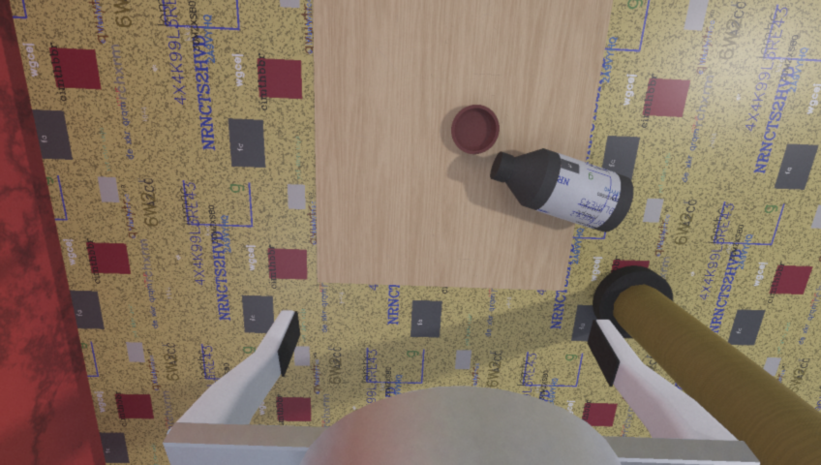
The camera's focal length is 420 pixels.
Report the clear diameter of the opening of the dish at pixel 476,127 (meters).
0.045 m
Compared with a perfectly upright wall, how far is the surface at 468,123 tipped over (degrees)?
90°
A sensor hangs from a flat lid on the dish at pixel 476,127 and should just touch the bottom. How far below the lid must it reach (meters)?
0.009 m
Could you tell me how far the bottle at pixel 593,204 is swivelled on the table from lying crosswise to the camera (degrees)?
18°
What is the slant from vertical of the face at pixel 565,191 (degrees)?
89°
